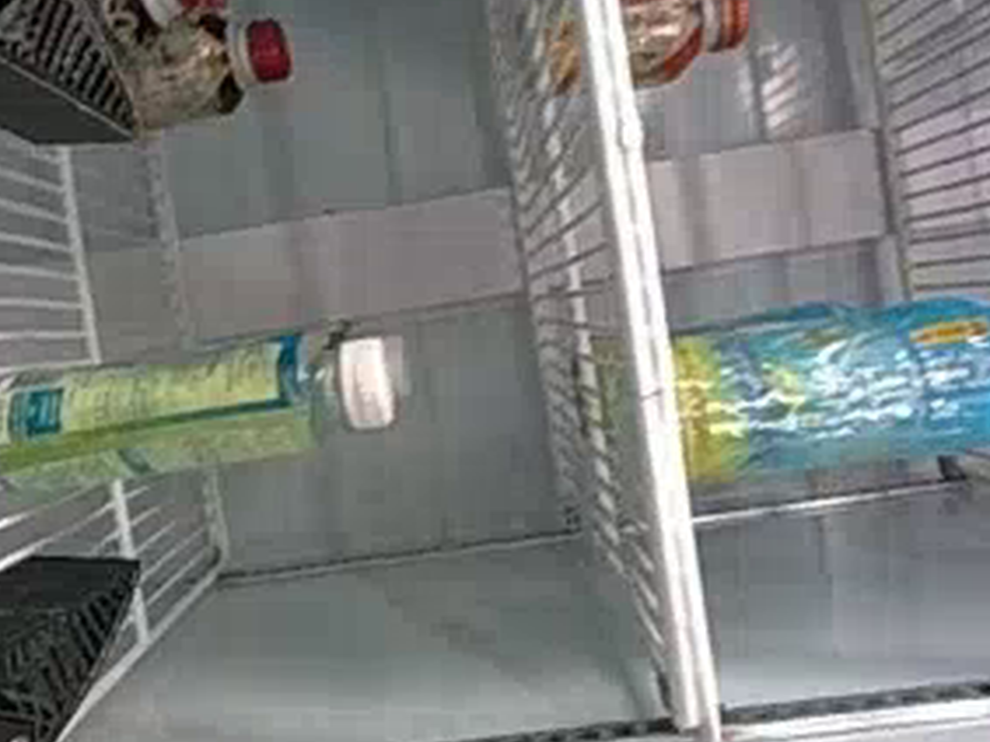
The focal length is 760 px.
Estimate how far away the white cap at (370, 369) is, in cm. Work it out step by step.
Real size ≈ 4.0 cm
Endpoints: (370, 337), (370, 428)
Size in the image = 428 − 337 = 91 px
Depth = focal length × real size / size in the image = 760 × 4.0 / 91 = 33.4 cm
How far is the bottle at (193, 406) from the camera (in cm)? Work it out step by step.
Real size ≈ 4.8 cm
Endpoints: (187, 361), (202, 468)
Size in the image = √((202 − 187)² + (468 − 361)²) = 108 px
Depth = focal length × real size / size in the image = 760 × 4.8 / 108 = 33.8 cm
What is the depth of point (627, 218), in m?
0.260
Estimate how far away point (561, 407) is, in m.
0.576
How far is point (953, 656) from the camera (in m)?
0.326
